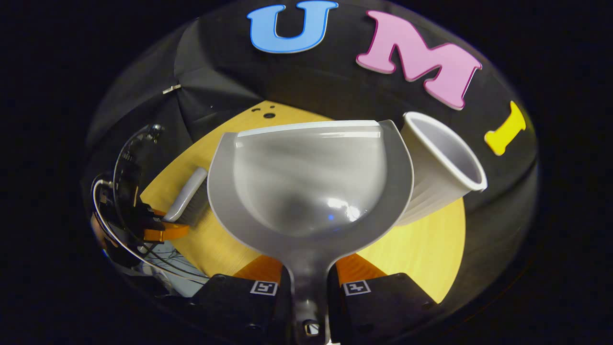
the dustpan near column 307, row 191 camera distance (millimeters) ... 154
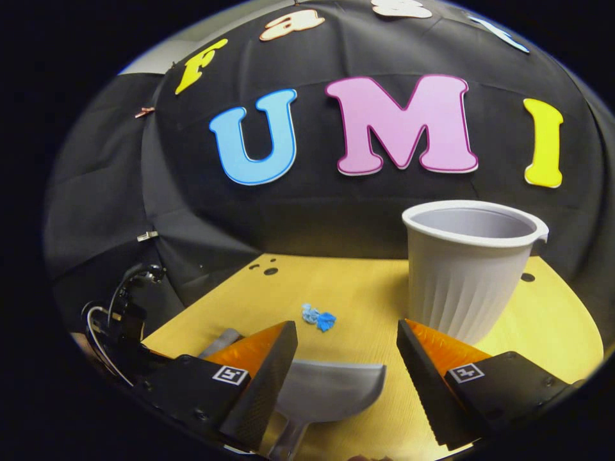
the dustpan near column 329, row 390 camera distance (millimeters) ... 219
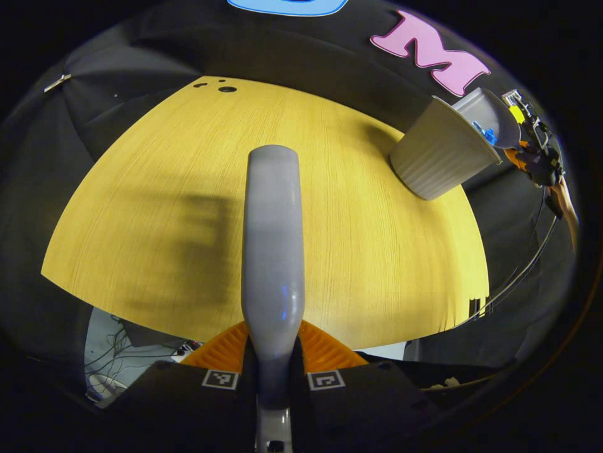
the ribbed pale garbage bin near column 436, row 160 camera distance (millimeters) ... 351
